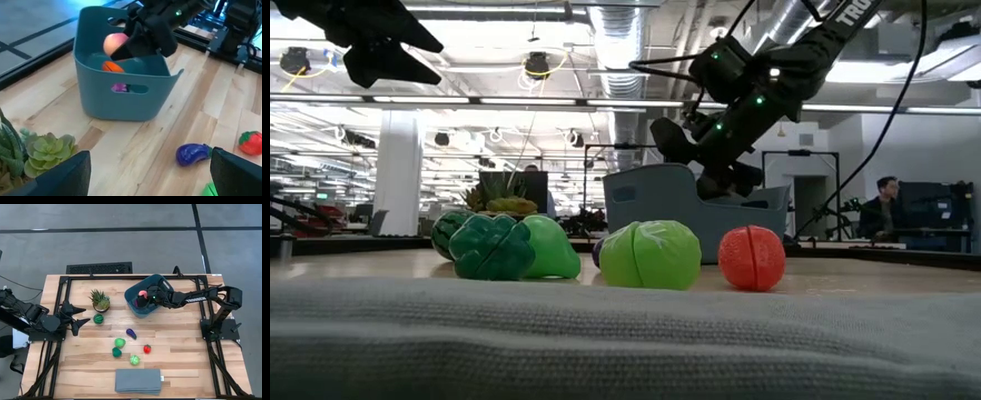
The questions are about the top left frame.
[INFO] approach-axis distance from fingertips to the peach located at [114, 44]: 32.0 centimetres
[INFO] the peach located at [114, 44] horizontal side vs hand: left
